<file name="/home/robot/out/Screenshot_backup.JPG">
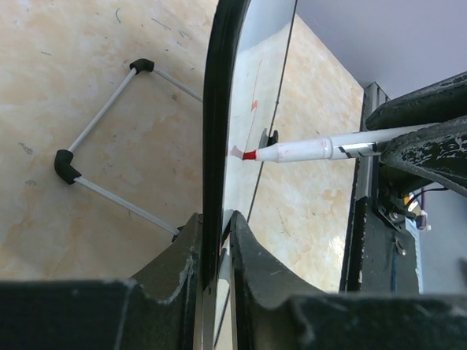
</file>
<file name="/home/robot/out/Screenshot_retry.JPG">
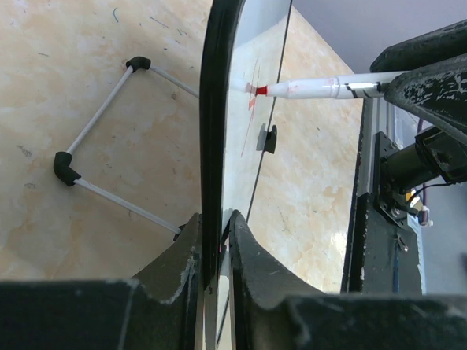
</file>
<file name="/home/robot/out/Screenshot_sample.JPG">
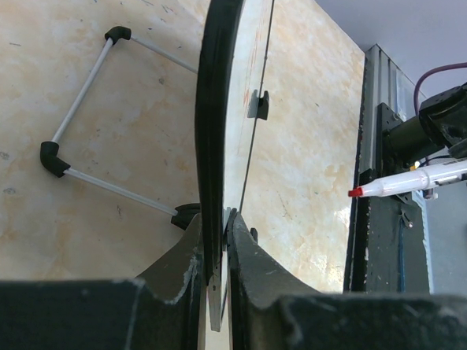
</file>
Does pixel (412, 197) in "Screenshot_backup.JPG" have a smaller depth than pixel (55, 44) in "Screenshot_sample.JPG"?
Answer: No.
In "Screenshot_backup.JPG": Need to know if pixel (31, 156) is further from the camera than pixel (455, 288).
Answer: No.
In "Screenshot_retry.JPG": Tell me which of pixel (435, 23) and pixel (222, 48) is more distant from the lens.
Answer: pixel (435, 23)
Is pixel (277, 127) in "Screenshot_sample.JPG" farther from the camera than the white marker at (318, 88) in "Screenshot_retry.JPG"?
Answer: Yes.
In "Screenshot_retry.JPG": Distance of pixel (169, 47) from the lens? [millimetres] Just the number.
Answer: 368
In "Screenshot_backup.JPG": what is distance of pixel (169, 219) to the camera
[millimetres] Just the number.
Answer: 270
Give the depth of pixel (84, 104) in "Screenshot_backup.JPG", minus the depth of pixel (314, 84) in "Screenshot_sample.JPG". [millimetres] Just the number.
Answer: -237
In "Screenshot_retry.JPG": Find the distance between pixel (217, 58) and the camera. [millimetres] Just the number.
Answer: 78
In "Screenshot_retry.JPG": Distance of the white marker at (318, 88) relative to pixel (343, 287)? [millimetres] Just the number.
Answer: 294
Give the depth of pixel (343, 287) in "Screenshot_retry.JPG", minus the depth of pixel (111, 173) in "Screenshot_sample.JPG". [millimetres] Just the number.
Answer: 128
